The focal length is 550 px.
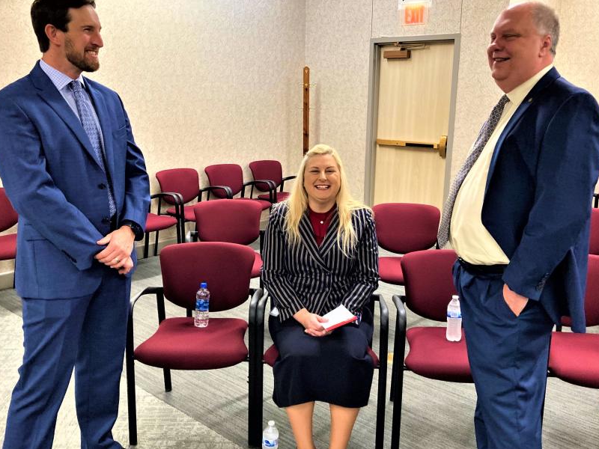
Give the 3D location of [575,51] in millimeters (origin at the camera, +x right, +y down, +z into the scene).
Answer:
(2988, -1876, 5976)

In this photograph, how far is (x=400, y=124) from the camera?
6.42 meters

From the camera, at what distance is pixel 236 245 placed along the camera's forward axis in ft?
9.13

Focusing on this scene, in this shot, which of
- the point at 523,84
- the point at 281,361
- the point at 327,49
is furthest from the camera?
the point at 327,49

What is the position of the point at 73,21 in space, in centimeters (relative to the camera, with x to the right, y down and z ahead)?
(-76, -69, 188)

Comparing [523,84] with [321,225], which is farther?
[321,225]

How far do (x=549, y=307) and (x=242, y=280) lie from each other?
4.97 ft

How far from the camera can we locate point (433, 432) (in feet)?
8.32

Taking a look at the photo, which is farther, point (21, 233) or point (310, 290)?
point (310, 290)

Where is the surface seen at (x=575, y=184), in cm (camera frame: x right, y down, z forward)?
(76, -11, 152)

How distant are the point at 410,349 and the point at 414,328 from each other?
0.26 m

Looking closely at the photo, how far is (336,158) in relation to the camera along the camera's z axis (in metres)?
2.49

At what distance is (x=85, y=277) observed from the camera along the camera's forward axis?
191 centimetres

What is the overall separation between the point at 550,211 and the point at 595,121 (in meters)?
0.28

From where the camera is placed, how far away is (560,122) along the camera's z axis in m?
1.54

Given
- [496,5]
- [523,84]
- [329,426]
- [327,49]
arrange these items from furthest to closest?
[327,49]
[496,5]
[329,426]
[523,84]

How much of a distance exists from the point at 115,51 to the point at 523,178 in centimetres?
433

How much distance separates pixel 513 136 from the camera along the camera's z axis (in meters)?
1.65

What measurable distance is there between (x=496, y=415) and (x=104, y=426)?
146 centimetres

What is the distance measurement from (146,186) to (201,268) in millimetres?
682

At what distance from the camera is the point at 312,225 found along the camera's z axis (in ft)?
8.05

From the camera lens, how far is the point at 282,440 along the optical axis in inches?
96.4

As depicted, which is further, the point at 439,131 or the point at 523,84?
the point at 439,131
